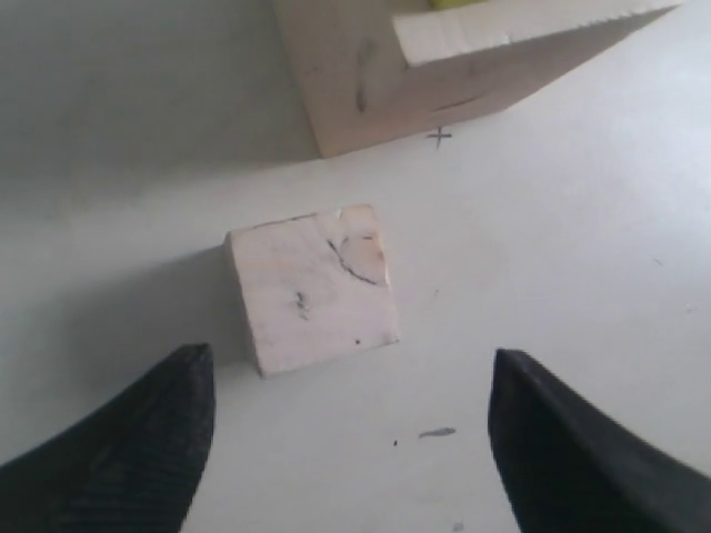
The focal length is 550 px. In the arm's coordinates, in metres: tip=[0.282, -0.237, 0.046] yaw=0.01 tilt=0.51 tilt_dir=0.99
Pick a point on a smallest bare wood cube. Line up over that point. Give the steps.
Smallest bare wood cube: pixel (312, 272)
Where the gripper would land: (331, 368)
Offset right in the picture: about -0.005 m
Offset up in the picture: about 0.025 m
Picture right, in the arm's axes = (cos(yaw), sin(yaw)) = (cos(0.01), sin(0.01)) = (1.000, 0.010)
Picture up, in the arm's axes = (-sin(yaw), cos(yaw)) = (-0.010, 1.000)
Move = offset right * picture right + offset up * picture up = -0.005 * (1.000, 0.010) + 0.025 * (-0.010, 1.000) = (-0.005, 0.025) m
Target = tip + move = (0.282, -0.237) + (-0.005, 0.025) = (0.277, -0.212) m
Length of the move = sqrt((-0.005)^2 + 0.025^2) = 0.025 m
Lined up before the move (within 0.02 m)? 0.025 >= 0.02, so no
